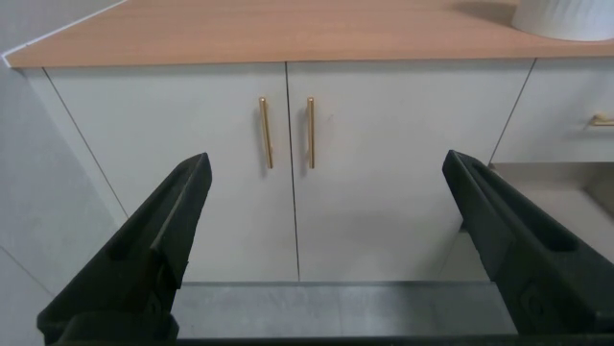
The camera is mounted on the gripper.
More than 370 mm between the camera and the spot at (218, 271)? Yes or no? yes
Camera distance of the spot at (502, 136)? Estimated at 599 mm.
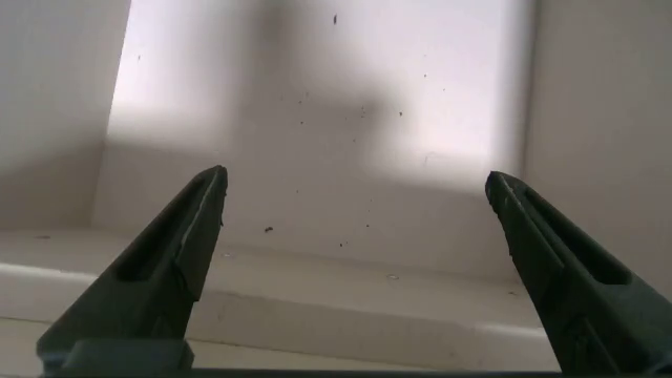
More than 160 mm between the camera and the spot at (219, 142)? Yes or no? yes
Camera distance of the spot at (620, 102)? Estimated at 183 mm.
